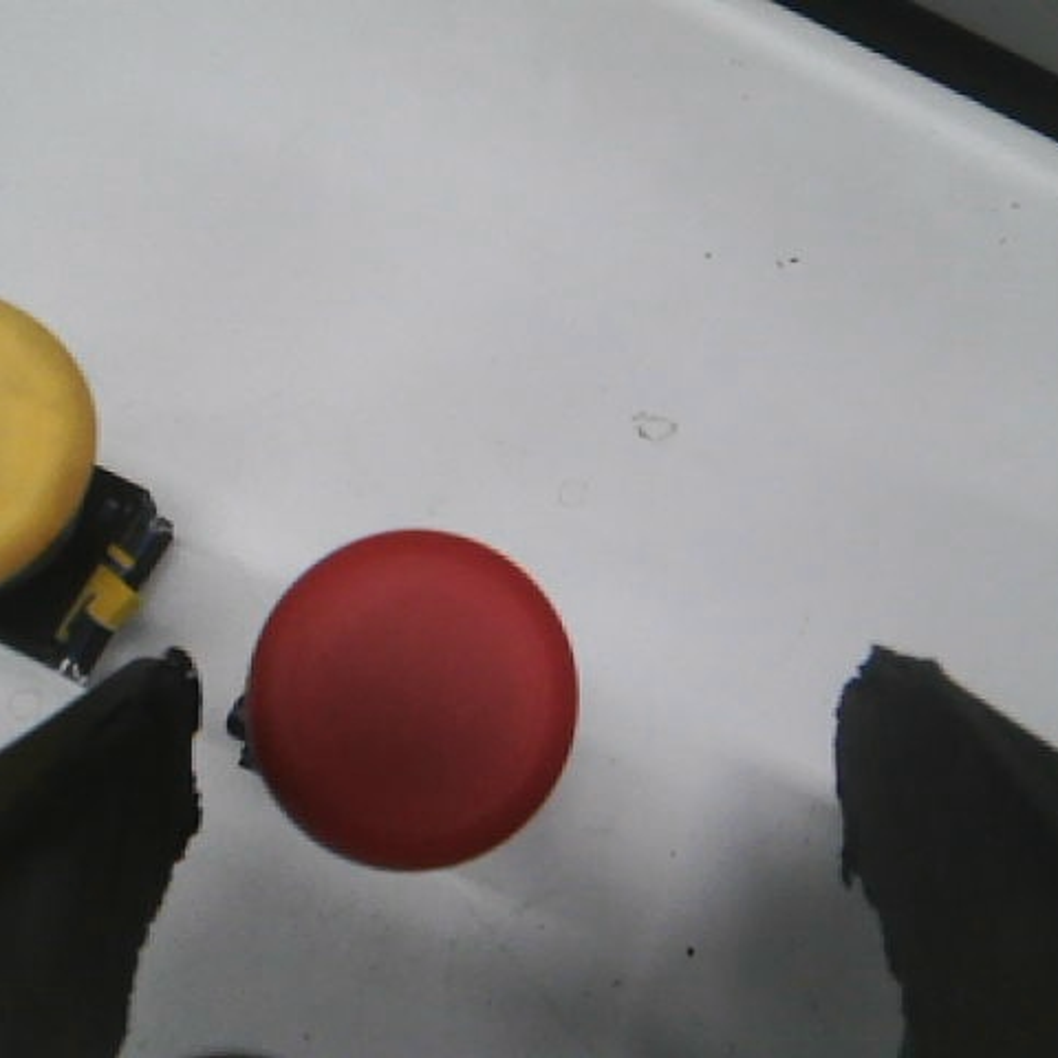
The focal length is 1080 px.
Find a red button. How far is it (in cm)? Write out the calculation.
Pixel: (411, 684)
Edge pixels: (412, 532), (412, 867)
Size in the image = 867 - 532 = 335 px
Physical size ≈ 3.8 cm
Distance from the camera = focal length × physical size / size in the image = 1080 × 3.8 / 335 = 12.3 cm
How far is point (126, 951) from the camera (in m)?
0.098
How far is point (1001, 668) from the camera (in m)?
0.223
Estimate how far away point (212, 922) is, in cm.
18.0
